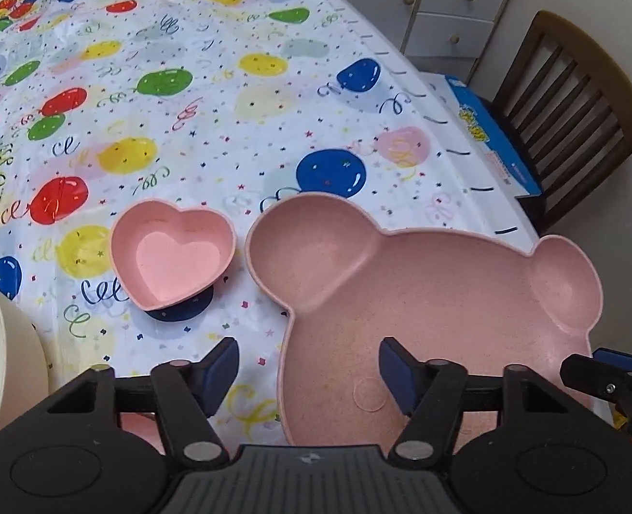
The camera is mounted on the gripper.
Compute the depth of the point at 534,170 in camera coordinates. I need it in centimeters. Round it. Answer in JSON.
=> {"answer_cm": 74}
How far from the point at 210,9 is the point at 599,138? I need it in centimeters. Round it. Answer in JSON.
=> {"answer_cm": 74}
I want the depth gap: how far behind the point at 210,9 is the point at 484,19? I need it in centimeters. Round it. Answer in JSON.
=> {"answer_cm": 38}
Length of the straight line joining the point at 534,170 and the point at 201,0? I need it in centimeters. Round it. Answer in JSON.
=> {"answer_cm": 78}
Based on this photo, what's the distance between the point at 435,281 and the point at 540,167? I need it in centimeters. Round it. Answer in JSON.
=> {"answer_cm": 78}
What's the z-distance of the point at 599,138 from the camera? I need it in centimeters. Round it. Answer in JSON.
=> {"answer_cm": 54}
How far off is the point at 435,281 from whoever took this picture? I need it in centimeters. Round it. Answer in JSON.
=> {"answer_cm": 19}
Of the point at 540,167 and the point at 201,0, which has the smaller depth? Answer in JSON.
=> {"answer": "point at 201,0"}
